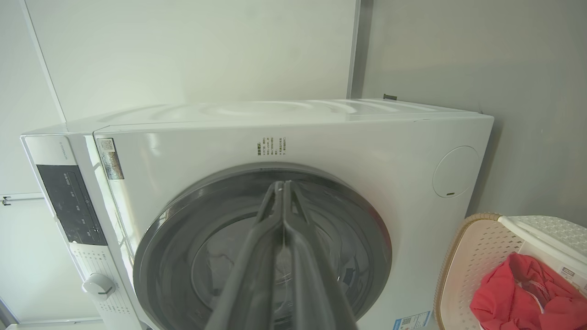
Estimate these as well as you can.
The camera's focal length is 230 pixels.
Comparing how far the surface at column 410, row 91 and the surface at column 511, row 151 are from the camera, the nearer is the surface at column 511, row 151.
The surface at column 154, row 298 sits 16.1 inches from the camera.
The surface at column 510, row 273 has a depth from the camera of 15.5 inches.
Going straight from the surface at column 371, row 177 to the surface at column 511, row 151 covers 10.3 inches.
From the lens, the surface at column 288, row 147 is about 14.8 inches away.
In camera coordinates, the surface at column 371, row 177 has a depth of 16.6 inches.
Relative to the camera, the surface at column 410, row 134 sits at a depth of 16.0 inches.
